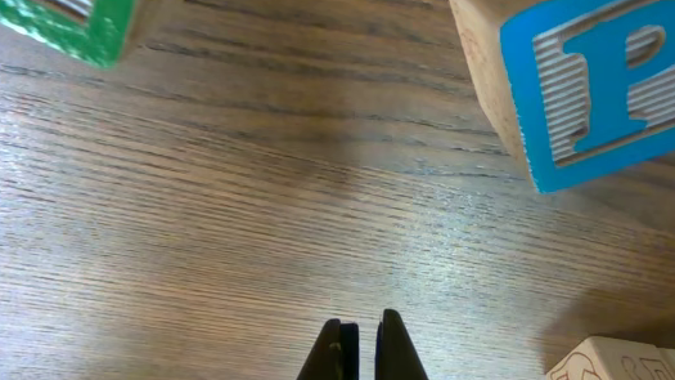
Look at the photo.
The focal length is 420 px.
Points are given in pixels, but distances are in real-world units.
Pixel <345, 8> and pixel <462, 17> are 0.8 inches apart.
The camera sees pixel <462, 17> at a depth of 2.8 inches.
Relative to the camera, pixel <553, 298> sits at a depth of 5.2 inches.
The distance separating pixel <392, 208> and pixel <553, 298> is roughly 2.7 inches.
From where the picture was taken, pixel <53, 120> is about 3.5 inches away.
Depth-wise, of pixel <392, 208> and pixel <345, 8>, the nearer is pixel <345, 8>.
Pixel <376, 187> appears at a camera distance of 4.0 inches.
